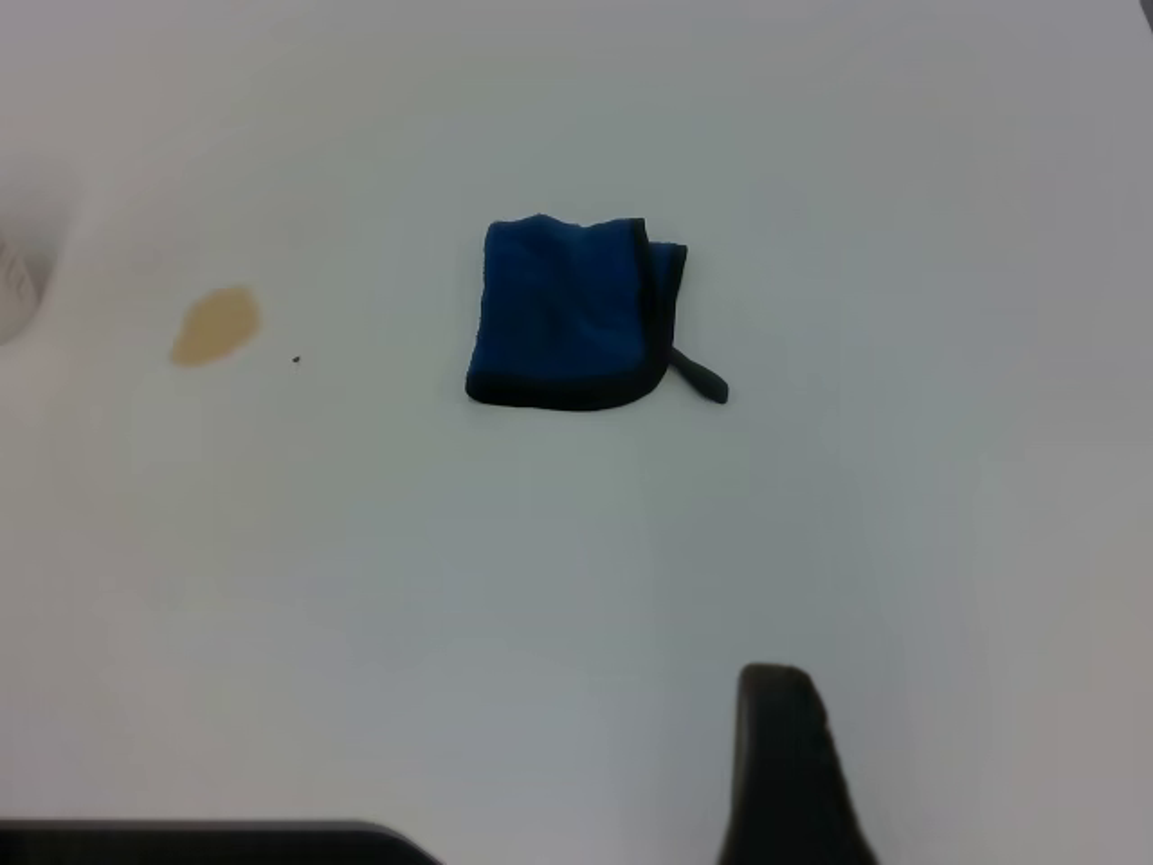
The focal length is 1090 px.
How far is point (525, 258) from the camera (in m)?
0.607
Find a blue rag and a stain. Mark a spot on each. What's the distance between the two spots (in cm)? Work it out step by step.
Blue rag: pixel (579, 305), depth ≈ 59.1 cm
Stain: pixel (222, 319), depth ≈ 61.6 cm
Offset in the image plane ≈ 19.9 cm
Depth offset = 61.6 - 59.1 = 2.5 cm
Total distance = sqrt(offset in the image plane^2 + depth offset^2) = sqrt(19.9^2 + 2.5^2) = 20.1 cm
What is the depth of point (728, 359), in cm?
58.2
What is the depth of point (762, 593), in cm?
50.8
